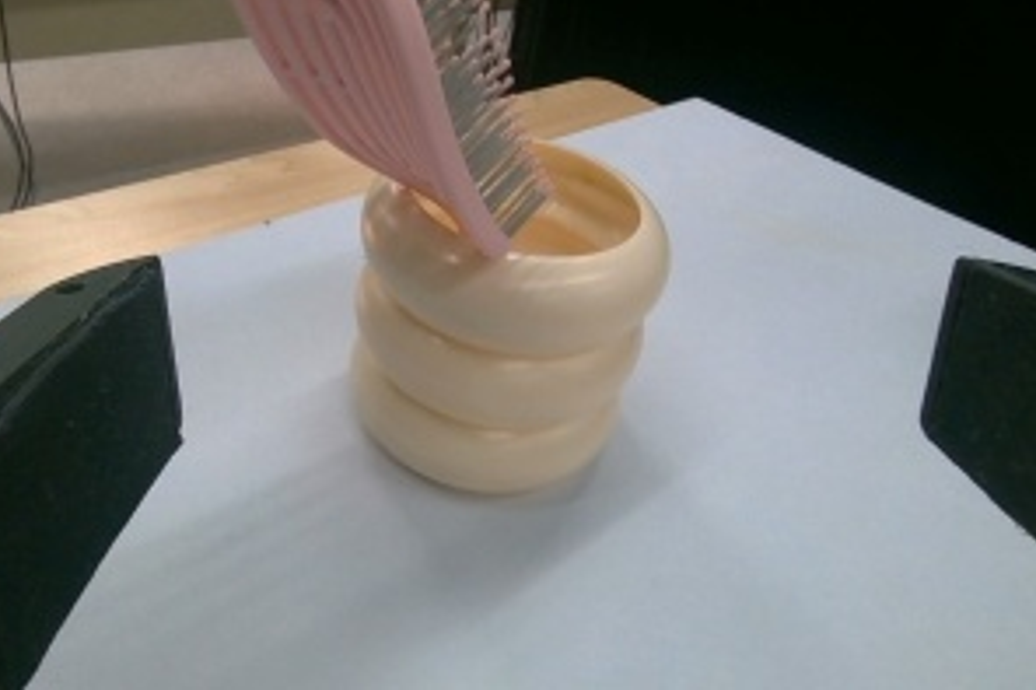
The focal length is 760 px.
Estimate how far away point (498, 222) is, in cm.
19.9
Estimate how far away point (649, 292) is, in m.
0.24
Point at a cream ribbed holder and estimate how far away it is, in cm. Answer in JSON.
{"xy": [502, 337], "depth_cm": 22.4}
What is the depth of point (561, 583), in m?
0.25
